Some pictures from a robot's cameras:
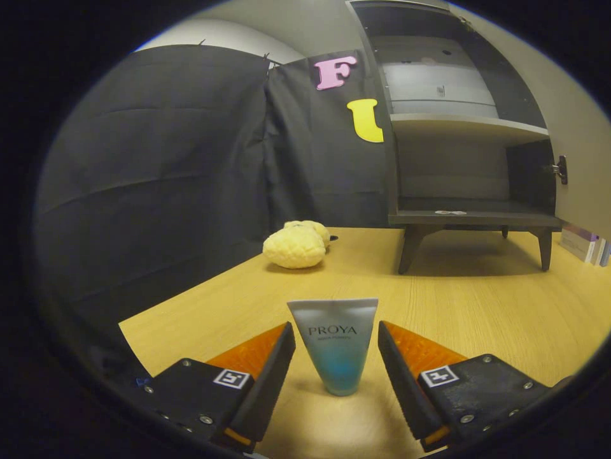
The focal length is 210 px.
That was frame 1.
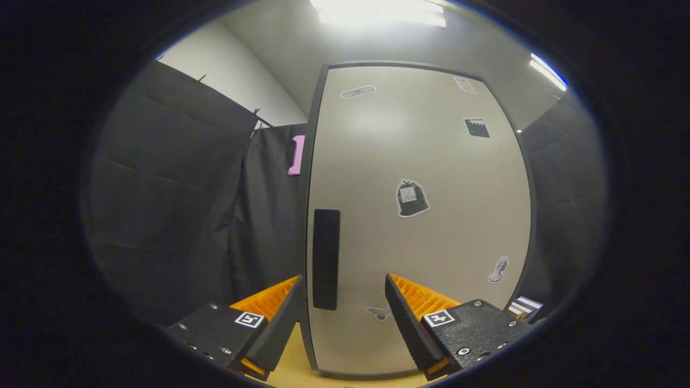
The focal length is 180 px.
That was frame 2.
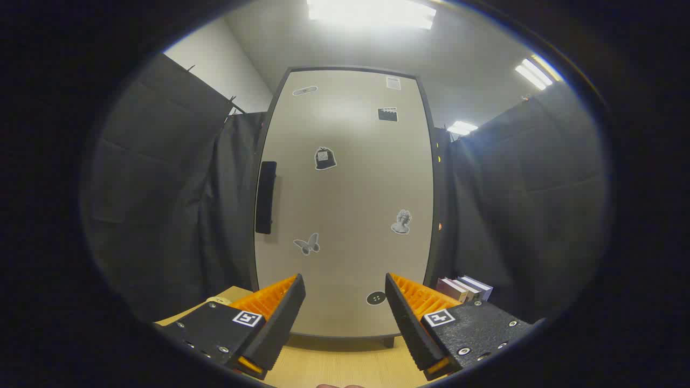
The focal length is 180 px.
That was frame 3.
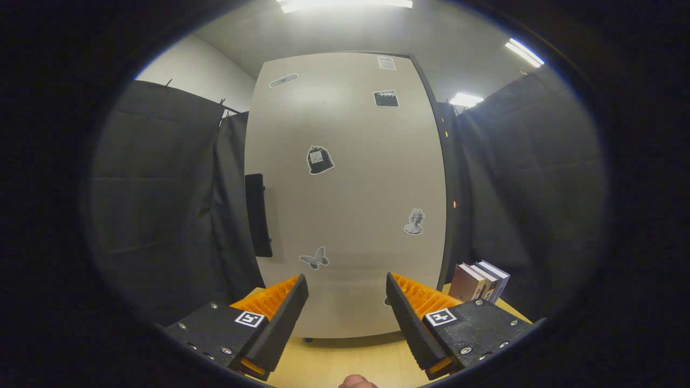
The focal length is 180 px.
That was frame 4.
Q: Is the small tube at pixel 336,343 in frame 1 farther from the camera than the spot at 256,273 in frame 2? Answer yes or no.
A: No.
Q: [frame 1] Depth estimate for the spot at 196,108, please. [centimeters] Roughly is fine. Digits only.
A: 67
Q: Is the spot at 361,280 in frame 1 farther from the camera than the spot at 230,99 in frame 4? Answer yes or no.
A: No.
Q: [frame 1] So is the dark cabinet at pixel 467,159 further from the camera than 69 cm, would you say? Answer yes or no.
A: No.
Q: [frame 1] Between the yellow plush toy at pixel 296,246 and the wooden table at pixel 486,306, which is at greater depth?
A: yellow plush toy
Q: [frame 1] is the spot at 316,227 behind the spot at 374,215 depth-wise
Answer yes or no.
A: No.
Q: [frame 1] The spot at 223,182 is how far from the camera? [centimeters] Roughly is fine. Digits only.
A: 85
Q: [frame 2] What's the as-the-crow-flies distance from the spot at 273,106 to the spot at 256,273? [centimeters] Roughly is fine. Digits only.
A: 178
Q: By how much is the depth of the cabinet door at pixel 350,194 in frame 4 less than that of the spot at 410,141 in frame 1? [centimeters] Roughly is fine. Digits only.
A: 16
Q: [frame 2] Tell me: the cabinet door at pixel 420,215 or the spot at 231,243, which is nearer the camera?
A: cabinet door at pixel 420,215
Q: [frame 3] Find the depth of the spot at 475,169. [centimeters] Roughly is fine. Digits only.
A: 92
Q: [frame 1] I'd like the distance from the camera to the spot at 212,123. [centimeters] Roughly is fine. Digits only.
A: 76
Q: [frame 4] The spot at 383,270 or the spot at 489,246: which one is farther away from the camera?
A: spot at 489,246
